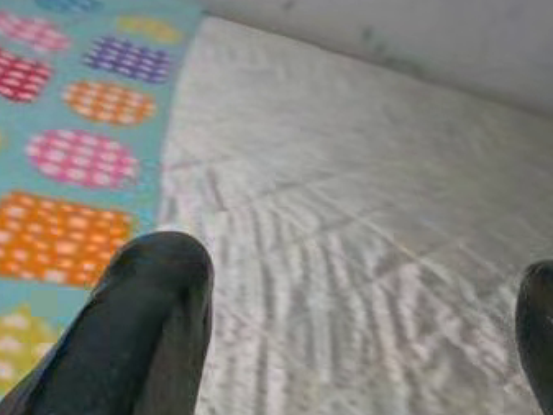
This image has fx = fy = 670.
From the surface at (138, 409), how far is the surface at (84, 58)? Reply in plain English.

Just about 1051 millimetres.

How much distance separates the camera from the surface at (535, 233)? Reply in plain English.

Close to 1011 millimetres.

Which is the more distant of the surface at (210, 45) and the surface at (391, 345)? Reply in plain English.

The surface at (210, 45) is the farther one.

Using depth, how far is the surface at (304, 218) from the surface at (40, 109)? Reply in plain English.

The distance is about 368 millimetres.

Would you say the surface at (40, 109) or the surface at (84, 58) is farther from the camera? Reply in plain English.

The surface at (84, 58) is farther.

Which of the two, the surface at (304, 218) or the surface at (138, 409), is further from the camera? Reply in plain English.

The surface at (304, 218).

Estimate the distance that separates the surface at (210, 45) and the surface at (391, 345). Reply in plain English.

roughly 784 millimetres

